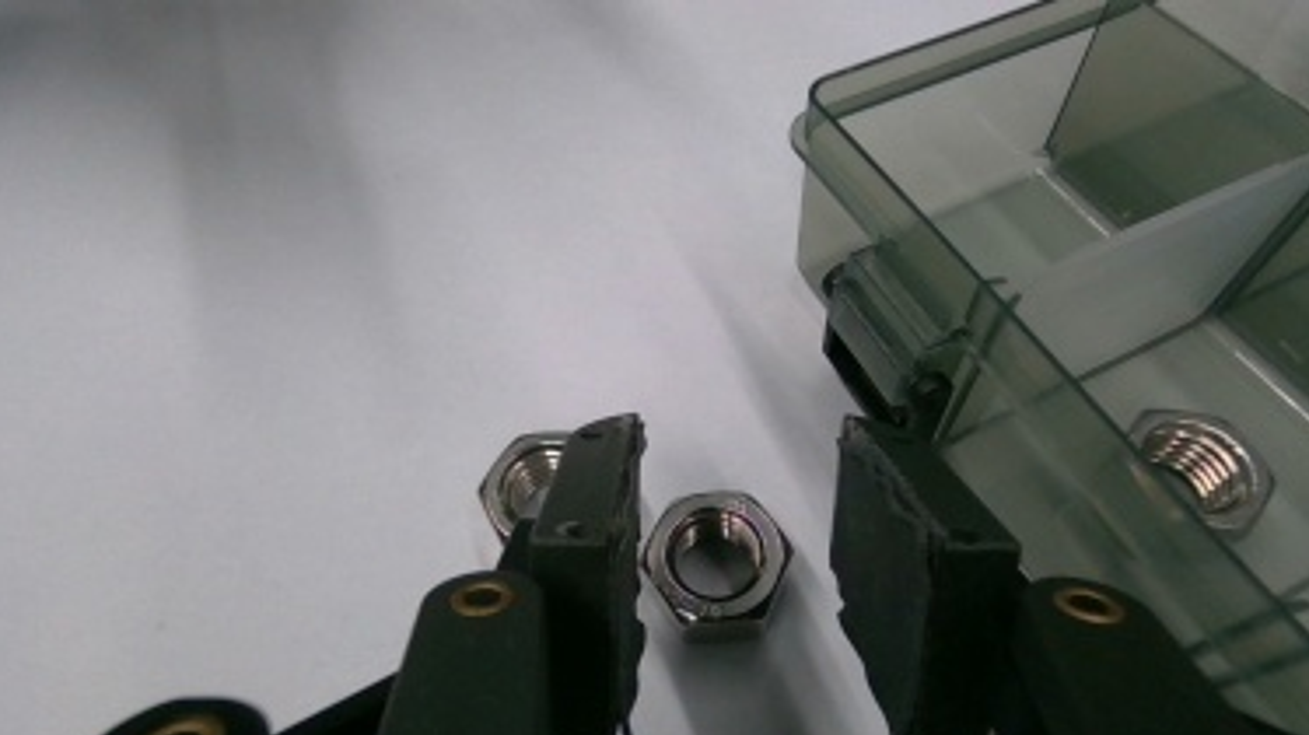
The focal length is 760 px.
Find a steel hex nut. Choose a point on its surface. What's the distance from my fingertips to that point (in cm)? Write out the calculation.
Where the fingertips would meet: at (724, 464), depth ≈ 11.2 cm
Steel hex nut: at (719, 551), depth ≈ 12.7 cm
Ahead = object depth − fingertip depth = 12.7 − 11.2 = 1.5 cm
Right of the fingertips ≈ 0.0 cm
Down from the fingertips ≈ 1.5 cm
Distance = √(ahead² + right² + down²) = √(1.5² + 0.0² + 1.5²) = 2.1 cm
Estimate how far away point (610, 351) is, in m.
0.152
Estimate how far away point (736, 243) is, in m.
0.165
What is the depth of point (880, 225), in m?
0.113
